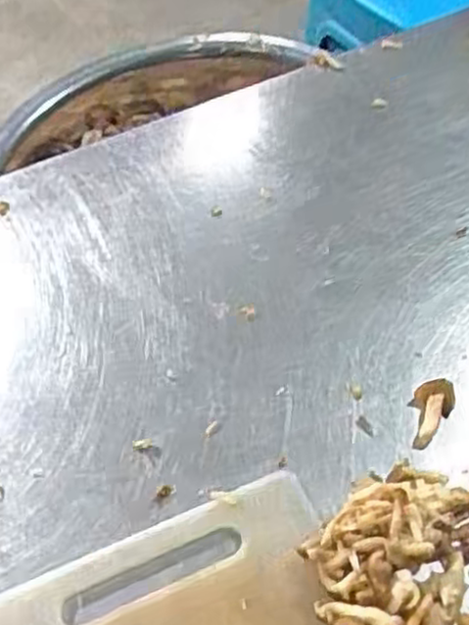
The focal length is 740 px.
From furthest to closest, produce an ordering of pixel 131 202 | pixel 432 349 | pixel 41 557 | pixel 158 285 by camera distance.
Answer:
pixel 131 202, pixel 158 285, pixel 432 349, pixel 41 557

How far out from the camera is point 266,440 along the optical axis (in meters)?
0.574

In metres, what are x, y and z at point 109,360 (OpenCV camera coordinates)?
(-0.106, 0.043, 0.641)

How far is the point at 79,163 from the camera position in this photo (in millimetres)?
782

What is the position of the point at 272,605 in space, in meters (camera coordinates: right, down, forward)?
(0.025, 0.202, 0.486)

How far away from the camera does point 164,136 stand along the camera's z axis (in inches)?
31.81

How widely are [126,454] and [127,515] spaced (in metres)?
0.054

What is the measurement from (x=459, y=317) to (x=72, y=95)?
2.979ft

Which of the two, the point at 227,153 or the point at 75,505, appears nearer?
the point at 75,505

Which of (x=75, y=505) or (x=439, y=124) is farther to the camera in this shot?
(x=439, y=124)

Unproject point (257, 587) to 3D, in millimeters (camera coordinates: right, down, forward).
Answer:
(15, 192, 496)

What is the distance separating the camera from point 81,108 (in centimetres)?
135.6

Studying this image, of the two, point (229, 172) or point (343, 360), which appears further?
point (229, 172)

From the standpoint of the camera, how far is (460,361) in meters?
0.599

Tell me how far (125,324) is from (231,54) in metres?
0.793

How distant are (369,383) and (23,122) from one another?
904mm

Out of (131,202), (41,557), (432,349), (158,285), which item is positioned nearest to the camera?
(41,557)

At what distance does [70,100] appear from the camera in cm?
132.1

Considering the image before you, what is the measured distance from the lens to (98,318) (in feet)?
2.198

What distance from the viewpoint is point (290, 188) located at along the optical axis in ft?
2.428

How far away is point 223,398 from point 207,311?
88 millimetres

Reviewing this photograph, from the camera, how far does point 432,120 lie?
2.551 feet

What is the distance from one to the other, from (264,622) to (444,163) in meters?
0.478
